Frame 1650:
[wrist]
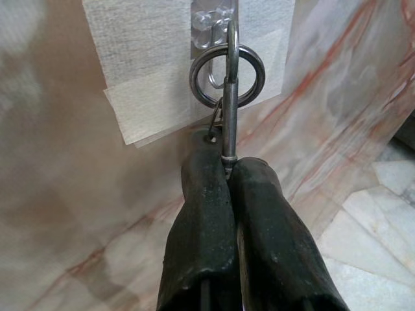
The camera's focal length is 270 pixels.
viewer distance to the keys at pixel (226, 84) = 9.6 cm
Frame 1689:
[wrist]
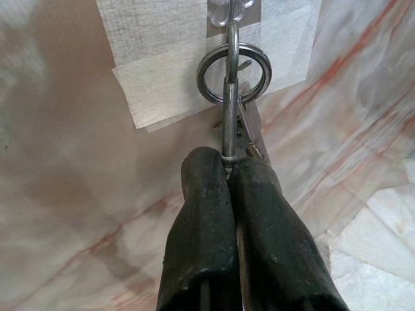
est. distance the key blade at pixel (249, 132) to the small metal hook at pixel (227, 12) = 5.3 cm
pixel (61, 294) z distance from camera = 18.4 cm
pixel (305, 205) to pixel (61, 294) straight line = 31.2 cm
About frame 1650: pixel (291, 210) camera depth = 7.0 cm
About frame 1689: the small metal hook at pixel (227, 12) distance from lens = 9.5 cm
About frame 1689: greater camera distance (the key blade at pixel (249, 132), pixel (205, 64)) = The key blade at pixel (249, 132)
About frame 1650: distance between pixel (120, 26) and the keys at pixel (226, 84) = 3.9 cm
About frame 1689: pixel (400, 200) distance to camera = 102.8 cm
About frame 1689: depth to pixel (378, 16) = 14.6 cm
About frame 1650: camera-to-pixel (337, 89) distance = 21.3 cm
